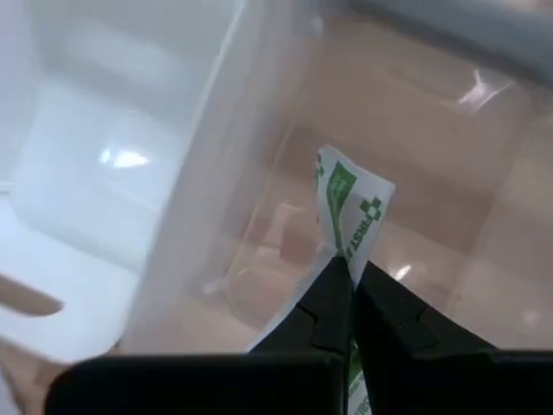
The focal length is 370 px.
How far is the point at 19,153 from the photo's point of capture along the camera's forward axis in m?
0.233

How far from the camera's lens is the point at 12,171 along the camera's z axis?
0.233 metres

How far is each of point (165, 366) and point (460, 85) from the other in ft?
0.656

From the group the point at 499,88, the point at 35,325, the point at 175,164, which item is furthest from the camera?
the point at 175,164

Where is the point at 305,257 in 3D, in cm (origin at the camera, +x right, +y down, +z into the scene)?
(1.7, 2.8, 20.7)

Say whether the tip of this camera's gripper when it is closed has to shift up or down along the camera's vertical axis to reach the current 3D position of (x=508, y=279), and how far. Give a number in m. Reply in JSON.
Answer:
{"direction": "down", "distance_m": 0.019}

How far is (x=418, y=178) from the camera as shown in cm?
19.3

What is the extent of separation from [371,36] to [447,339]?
0.177 meters

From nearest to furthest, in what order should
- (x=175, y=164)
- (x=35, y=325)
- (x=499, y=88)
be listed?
(x=35, y=325) < (x=499, y=88) < (x=175, y=164)

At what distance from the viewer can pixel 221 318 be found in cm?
21.5

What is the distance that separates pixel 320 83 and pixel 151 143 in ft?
0.329

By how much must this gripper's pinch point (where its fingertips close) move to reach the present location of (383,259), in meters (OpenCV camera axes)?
(0.035, 0.009, 0.092)

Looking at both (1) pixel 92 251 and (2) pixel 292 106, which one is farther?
(1) pixel 92 251

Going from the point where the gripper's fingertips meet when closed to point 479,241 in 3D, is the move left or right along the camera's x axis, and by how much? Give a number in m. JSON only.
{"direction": "right", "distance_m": 0.085}

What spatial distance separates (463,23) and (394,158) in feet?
0.234

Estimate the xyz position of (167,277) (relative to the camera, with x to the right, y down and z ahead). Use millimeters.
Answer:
(-59, 39, 216)

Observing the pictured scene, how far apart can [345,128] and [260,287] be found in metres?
0.099

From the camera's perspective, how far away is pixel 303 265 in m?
0.207

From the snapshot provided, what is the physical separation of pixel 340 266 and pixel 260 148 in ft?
0.403

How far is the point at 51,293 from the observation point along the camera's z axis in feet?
0.608

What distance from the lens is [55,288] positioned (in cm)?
19.2

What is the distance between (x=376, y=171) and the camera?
7.76 inches

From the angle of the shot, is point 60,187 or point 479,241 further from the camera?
point 60,187

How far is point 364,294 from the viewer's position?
82 mm

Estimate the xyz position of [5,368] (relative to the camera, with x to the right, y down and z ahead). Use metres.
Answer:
(-0.161, 0.097, 0.244)

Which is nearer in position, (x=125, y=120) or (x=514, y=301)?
(x=514, y=301)

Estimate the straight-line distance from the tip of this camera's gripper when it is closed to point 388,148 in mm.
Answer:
108
